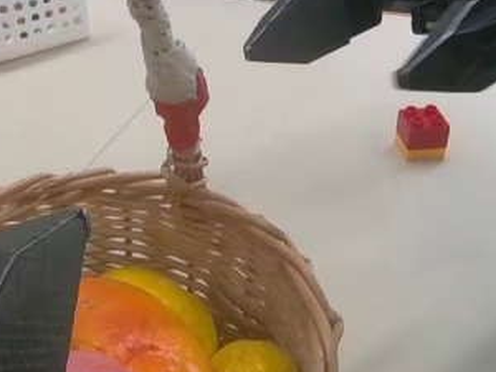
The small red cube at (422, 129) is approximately 4.0 centimetres in width.
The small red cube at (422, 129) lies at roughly 48.6 centimetres from the camera.
